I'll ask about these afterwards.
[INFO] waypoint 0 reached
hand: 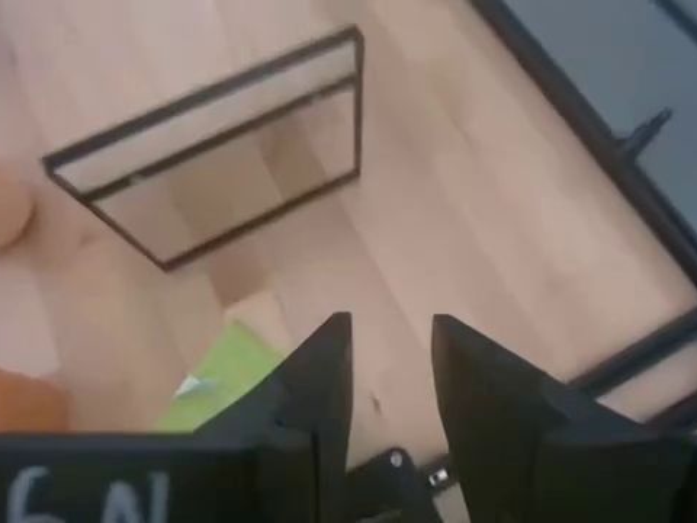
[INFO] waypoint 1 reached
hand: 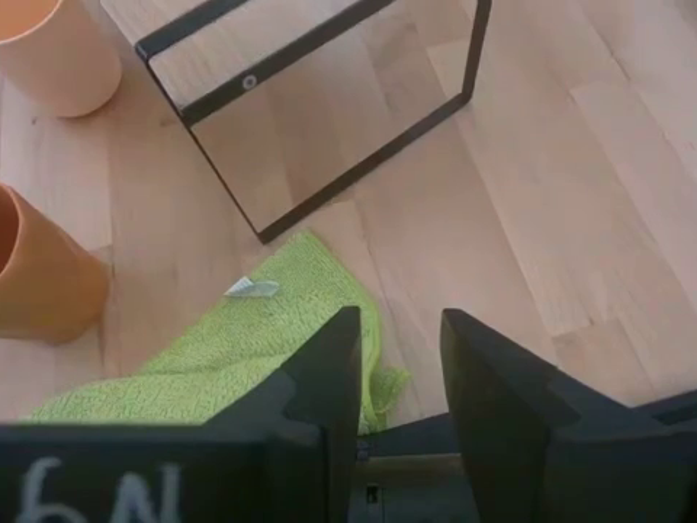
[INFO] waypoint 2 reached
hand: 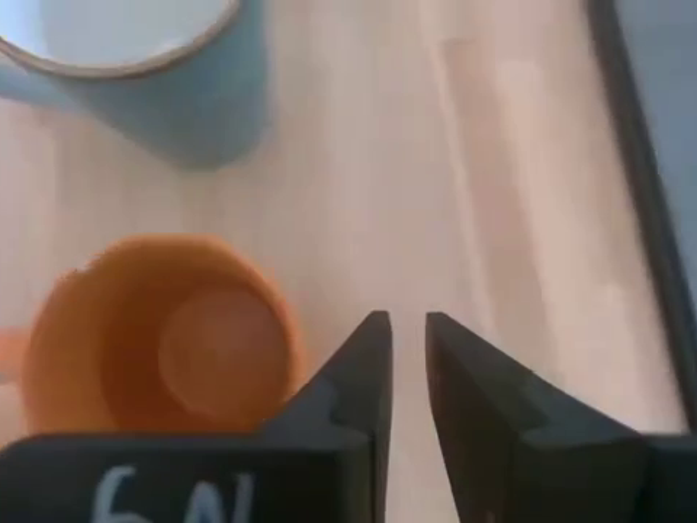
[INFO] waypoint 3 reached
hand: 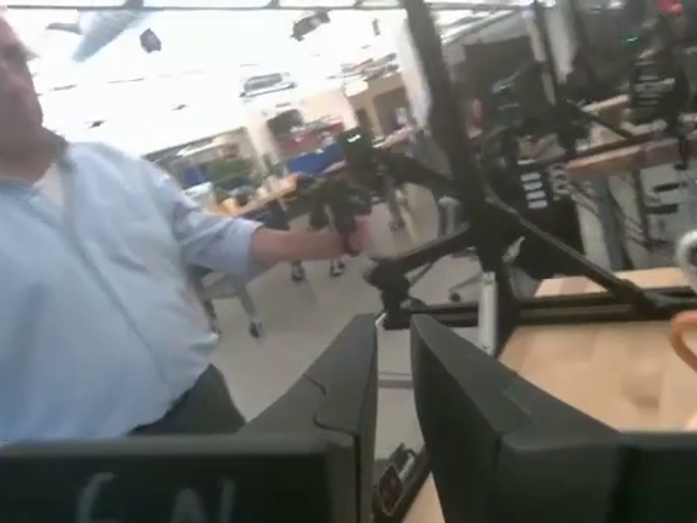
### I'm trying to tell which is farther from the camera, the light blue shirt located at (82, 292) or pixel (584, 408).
light blue shirt located at (82, 292)

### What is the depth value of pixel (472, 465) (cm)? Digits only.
6.9

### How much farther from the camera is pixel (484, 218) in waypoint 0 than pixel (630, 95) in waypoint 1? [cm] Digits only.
7.5

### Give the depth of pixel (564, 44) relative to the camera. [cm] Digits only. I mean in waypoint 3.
227.6

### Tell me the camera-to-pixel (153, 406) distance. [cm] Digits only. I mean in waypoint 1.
29.4

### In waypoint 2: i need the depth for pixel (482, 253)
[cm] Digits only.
40.6

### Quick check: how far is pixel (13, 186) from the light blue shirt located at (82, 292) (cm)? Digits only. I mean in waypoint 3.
19.8

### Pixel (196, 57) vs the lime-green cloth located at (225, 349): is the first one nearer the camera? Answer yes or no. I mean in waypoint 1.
Yes

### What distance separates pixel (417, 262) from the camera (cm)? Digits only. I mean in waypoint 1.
32.9

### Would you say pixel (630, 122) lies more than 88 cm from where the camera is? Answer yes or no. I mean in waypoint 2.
No

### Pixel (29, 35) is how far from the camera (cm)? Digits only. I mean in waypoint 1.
32.9

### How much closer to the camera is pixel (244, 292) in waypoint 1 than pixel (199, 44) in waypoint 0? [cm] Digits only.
19.2

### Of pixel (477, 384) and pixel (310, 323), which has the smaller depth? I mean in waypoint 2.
pixel (477, 384)

